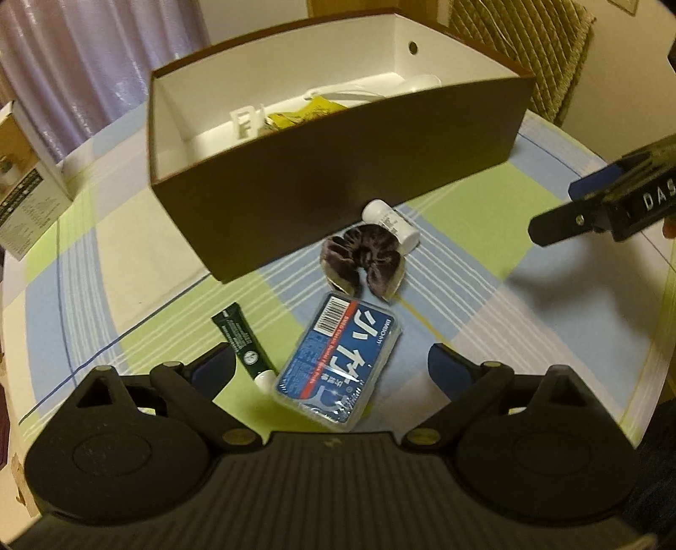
Which of these is closer to the viewer: the blue case at <338, 364> or the dark scrunchie at <363, 264>? Reply in plain English.
Out of the blue case at <338, 364> and the dark scrunchie at <363, 264>, closest to the camera is the blue case.

How far from the camera would you say the white bottle at <390, 221> is? Reply in plain English.
Relative to the camera, the white bottle at <390, 221> sits at a depth of 24.7cm.

So how far away from us is the green tube at <245, 345> in this picture? Reply in plain English.
The z-distance from the camera to the green tube at <245, 345> is 21.8cm.

Tell me: point <505, 382> or point <245, 414>, which is nearer the camera? Reply in plain English.
Point <505, 382> and point <245, 414> differ in depth, and the closer of them is point <505, 382>.

How far is point <128, 103> beyond point <412, 156> as seen from the camera? Reply in plain English.
Seen from the camera, point <128, 103> lies further off than point <412, 156> by about 81.6cm.

Measure how far the dark scrunchie at <363, 264> and the green tube at <245, 345> are from each other. Reply in plain English.
The direct distance between the dark scrunchie at <363, 264> and the green tube at <245, 345> works out to 10.5cm.

Find the depth of point <508, 45>. Reply in plain English.
The range from the camera to point <508, 45> is 59.6cm.

Tell me how far into the scene point <509, 209> sits, measured from the camera. Reply in plain English.
Looking through the camera, point <509, 209> is about 27.7cm away.

